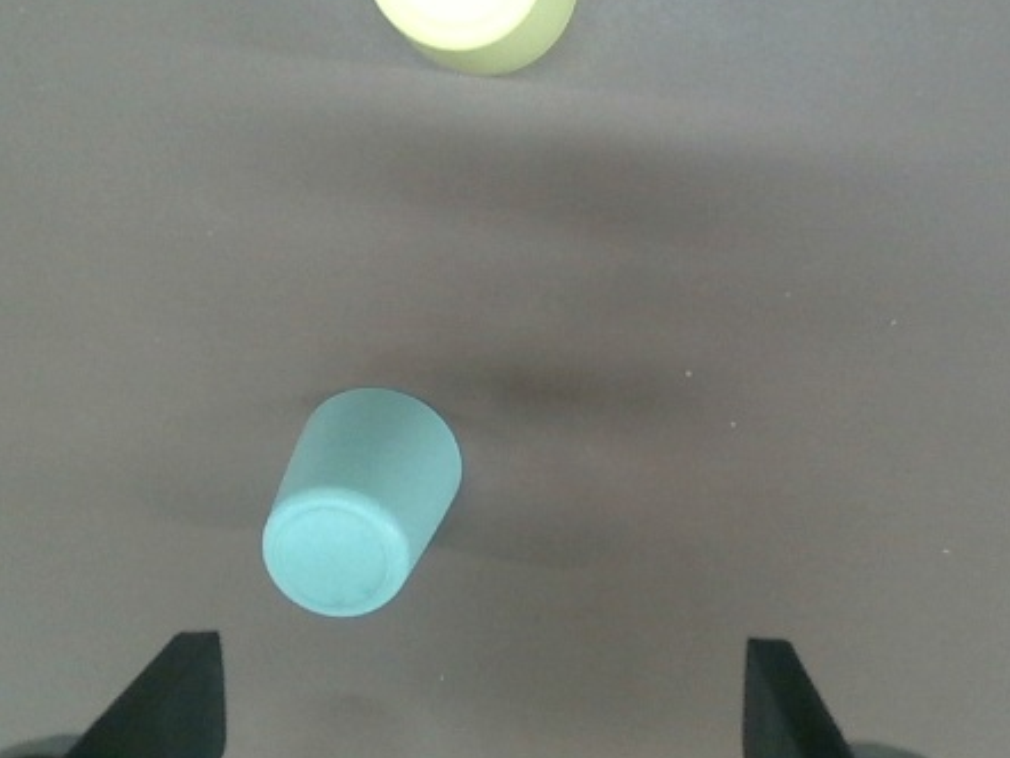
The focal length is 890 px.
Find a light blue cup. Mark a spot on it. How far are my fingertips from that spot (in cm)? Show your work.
Where the fingertips would meet: at (493, 658), depth ≈ 16.4 cm
Light blue cup: at (371, 482), depth ≈ 33.7 cm
Ahead = object depth − fingertip depth = 33.7 − 16.4 = 17.3 cm
Right of the fingertips ≈ -5.8 cm
Down from the fingertips ≈ -0.4 cm
Straight-line distance = √(ahead² + right² + down²) = √(17.3² + (-5.8)² + (-0.4)²) = 18.3 cm
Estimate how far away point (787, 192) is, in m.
0.368
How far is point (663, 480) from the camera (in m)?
0.410
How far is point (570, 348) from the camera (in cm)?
39.2
